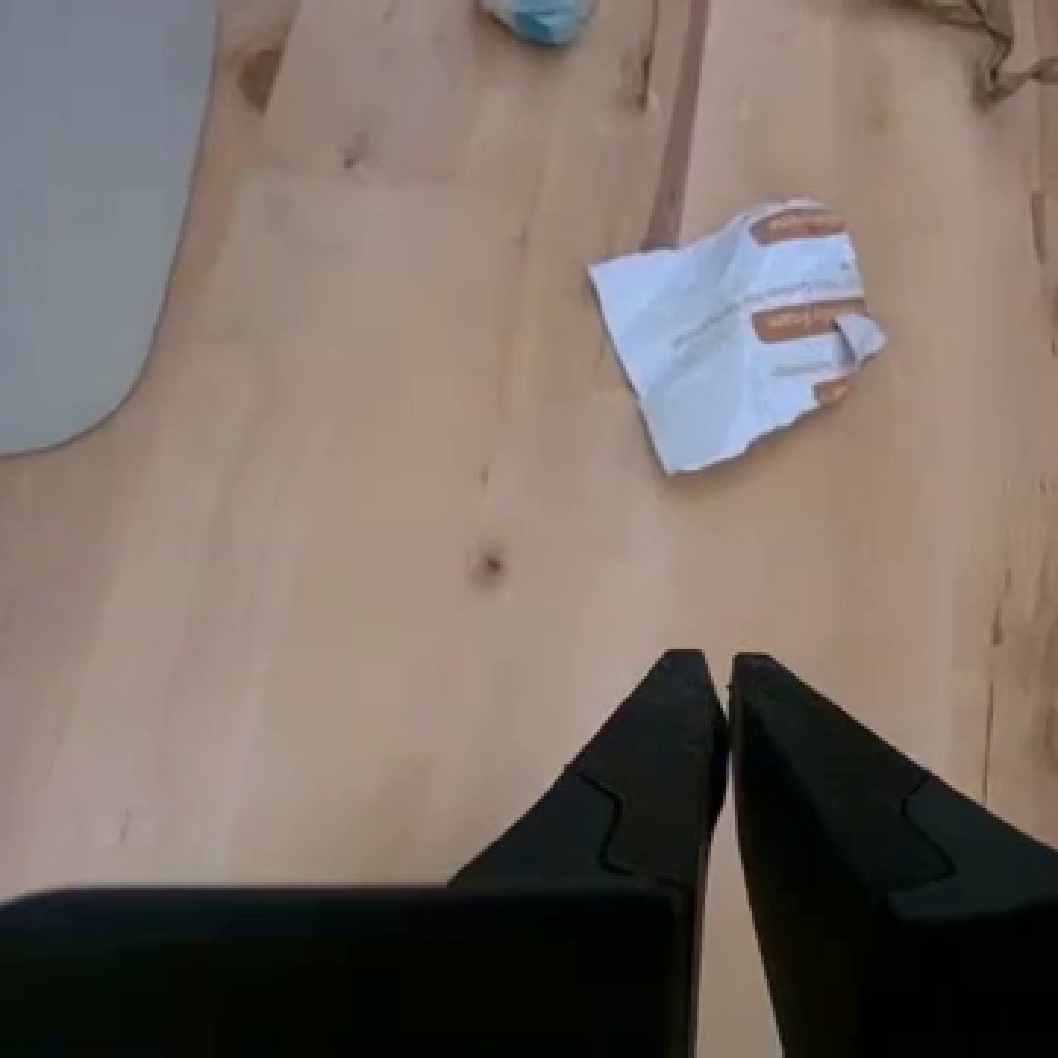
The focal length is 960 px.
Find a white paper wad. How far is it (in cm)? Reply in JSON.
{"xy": [736, 312], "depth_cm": 27.2}
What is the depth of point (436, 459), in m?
0.261
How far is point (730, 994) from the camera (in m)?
0.227
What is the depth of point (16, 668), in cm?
22.9
